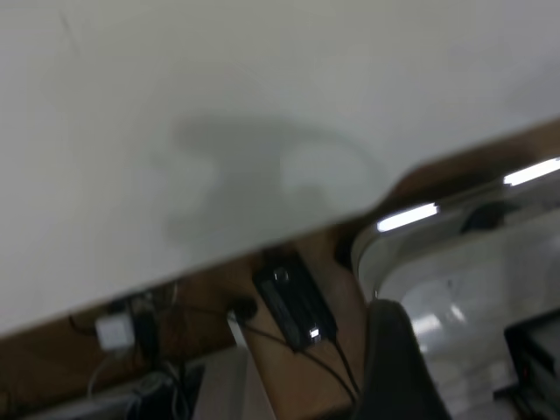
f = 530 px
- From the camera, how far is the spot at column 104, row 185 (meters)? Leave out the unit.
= 0.5
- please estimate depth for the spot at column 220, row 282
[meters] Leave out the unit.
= 1.4
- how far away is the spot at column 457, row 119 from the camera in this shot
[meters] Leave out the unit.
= 0.5
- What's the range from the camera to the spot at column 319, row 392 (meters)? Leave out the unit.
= 1.5
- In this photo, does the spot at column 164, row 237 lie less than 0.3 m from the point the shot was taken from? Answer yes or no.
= no
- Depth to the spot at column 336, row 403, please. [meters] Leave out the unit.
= 1.5
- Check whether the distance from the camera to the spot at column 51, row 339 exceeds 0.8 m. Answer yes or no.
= yes
